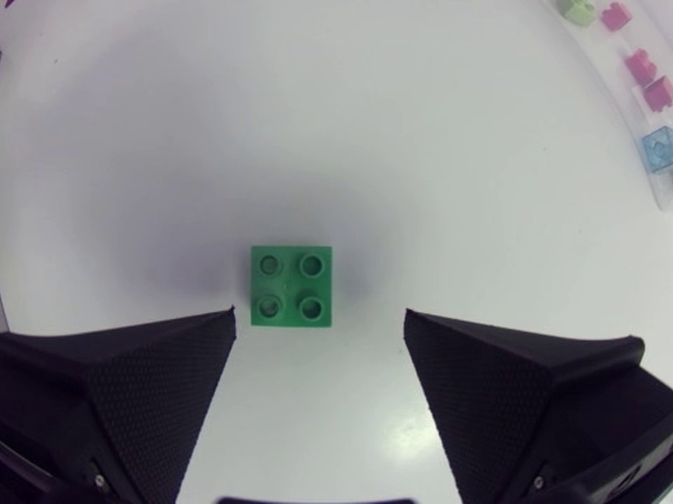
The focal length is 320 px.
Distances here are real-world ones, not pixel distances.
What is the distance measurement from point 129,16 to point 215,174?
0.525 feet

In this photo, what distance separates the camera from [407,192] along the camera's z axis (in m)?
0.146

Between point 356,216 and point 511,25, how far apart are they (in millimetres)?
189

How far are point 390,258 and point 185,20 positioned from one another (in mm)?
192

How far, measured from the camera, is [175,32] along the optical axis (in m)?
0.145

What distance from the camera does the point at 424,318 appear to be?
96 mm

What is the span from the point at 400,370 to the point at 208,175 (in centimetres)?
12.9

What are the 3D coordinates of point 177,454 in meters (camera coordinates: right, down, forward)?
(-0.040, 0.053, 0.062)

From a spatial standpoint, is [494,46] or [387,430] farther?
[494,46]

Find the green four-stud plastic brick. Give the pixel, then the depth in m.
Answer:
[292, 286], 0.121 m

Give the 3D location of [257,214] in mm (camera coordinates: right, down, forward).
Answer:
(-36, -17, 140)

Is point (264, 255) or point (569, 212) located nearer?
point (264, 255)

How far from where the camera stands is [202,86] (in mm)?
143

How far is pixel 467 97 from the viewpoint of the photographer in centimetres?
15.2

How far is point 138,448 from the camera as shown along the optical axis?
47 mm

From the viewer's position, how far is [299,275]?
122 mm

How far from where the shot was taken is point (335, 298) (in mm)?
140

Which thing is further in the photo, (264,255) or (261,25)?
(261,25)
